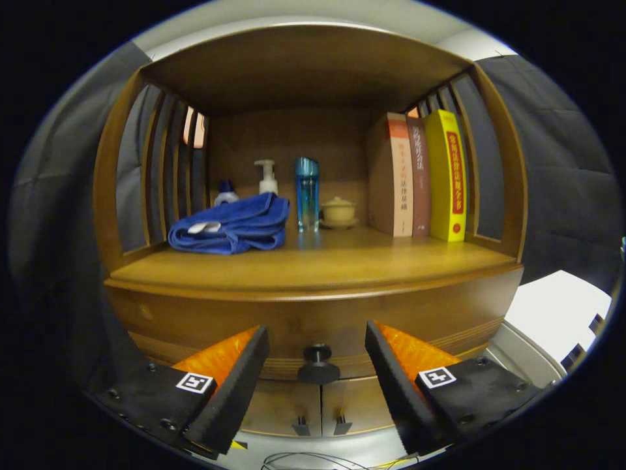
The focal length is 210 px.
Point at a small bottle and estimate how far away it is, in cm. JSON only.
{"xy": [225, 192], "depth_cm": 48.4}
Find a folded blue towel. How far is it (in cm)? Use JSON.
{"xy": [231, 228], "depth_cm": 28.9}
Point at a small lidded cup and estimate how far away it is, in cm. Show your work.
Pixel: (338, 212)
Endpoints: (321, 212), (355, 212)
Apparent size = 355 - 321 = 34 px
Physical size ≈ 7.6 cm
Distance = focal length · physical size / apparent size = 210 · 7.6 / 34 = 46.9 cm
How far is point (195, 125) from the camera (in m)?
0.38
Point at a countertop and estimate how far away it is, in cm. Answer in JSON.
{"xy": [312, 264], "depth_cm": 24.1}
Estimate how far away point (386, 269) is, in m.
0.21
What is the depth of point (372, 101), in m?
0.42
